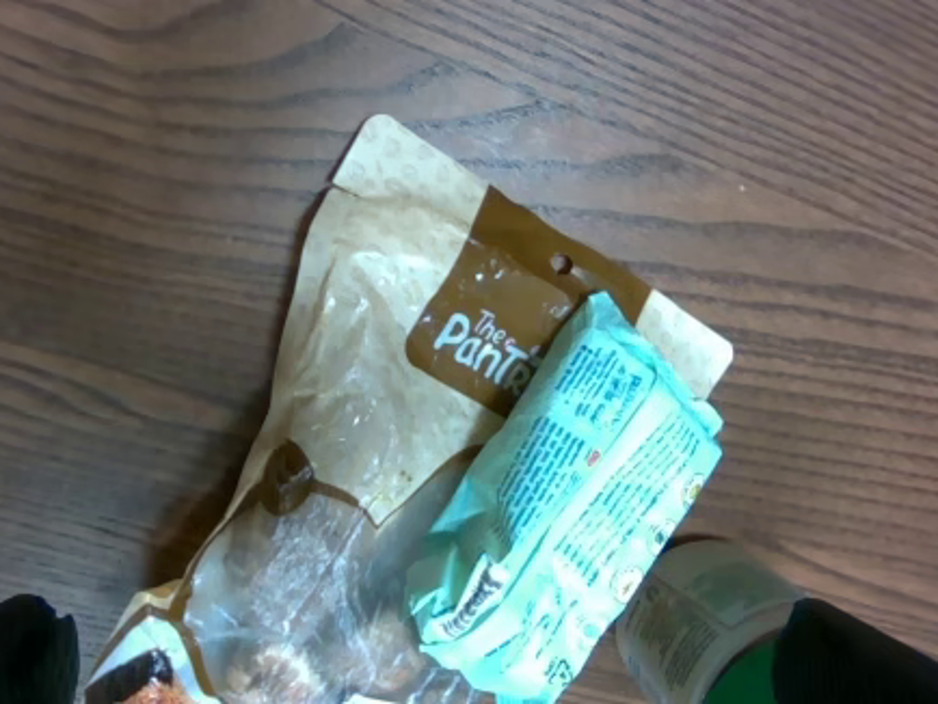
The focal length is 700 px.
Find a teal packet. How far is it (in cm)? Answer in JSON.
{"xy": [563, 515], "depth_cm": 21.4}
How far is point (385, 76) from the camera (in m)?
0.211
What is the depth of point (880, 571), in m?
0.294
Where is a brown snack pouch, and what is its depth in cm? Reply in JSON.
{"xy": [444, 281], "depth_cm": 21.3}
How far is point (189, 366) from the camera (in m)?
0.226
